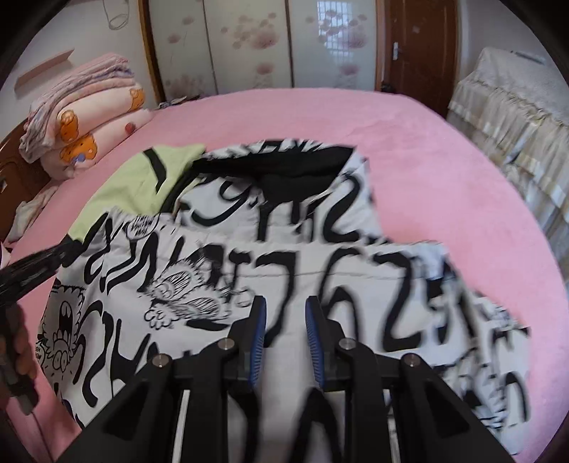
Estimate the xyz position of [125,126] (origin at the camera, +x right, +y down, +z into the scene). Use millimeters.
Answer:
(-846, -622, 781)

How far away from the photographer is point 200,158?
0.312 meters

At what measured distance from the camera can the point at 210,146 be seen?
1.570 feet

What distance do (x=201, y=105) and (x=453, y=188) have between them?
1.170 meters

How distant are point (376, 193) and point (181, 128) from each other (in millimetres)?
742

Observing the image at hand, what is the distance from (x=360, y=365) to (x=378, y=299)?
0.409ft

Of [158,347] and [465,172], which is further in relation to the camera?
[465,172]

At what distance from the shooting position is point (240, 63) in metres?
1.341

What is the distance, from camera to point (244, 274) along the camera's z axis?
8.08 inches

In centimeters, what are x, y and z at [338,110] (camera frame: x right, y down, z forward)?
(17.8, -45.7, 62.0)

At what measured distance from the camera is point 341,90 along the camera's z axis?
2.962ft

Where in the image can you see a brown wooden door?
(420, 50)

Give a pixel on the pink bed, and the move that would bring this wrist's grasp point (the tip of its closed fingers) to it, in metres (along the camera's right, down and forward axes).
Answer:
[445, 160], offset (0.369, -0.233, 0.249)

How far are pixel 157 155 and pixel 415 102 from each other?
115.2cm

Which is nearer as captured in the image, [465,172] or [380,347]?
[380,347]

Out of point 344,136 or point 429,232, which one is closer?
point 429,232

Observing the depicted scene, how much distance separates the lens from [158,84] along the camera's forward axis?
4.792 ft

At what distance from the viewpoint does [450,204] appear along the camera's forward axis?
27.9cm

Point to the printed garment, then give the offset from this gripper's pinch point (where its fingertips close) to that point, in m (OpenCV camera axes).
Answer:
[221,285], offset (-0.063, 0.002, 0.068)

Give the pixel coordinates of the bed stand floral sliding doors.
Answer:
[249, 46]

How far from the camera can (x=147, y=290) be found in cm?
19.2
